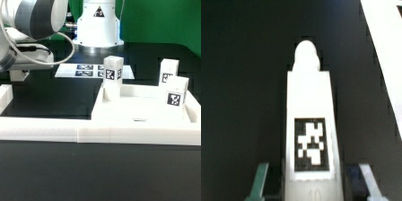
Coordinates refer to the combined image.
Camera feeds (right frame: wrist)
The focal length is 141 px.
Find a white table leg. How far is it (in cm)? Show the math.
Location: (310, 116)
Edge pixels: (286, 120), (334, 120)
Span in pixels = 334 - 286 = 48 px
Actual span: about 3.0 cm
Distance from the camera = focal length * actual span / span in pixels = 141 * 3.0 / 48 = 8.8 cm
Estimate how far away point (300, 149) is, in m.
0.083
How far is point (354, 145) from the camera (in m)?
0.120
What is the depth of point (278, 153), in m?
0.113
